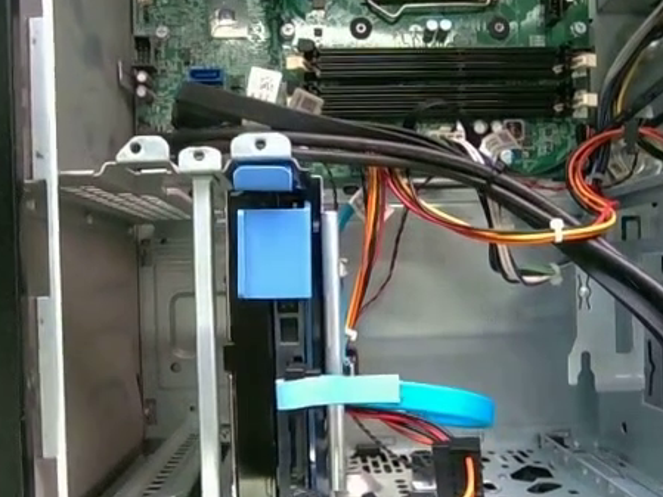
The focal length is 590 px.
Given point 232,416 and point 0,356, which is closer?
point 0,356

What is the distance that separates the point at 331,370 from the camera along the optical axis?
180 millimetres

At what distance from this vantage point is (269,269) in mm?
169

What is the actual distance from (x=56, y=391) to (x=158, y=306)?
0.164m

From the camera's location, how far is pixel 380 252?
0.329 meters

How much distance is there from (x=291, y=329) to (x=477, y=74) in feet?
0.658

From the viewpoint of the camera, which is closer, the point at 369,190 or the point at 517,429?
the point at 369,190

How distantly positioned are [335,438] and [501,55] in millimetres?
228

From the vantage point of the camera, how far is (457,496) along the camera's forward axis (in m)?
0.174

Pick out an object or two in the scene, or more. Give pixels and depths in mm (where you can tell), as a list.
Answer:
- orange cables [480,235]
- disk [275,369]: 173 mm
- metal drive cage [177,369]: 318 mm

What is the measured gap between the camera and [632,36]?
0.330 metres

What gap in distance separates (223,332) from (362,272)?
97 mm

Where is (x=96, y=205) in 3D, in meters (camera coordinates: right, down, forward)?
(-0.095, -0.017, 0.238)

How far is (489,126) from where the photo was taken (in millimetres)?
312

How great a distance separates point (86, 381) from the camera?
22.9 cm

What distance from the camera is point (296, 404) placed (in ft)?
0.516

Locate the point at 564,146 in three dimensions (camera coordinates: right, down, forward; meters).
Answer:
(0.126, -0.055, 0.318)
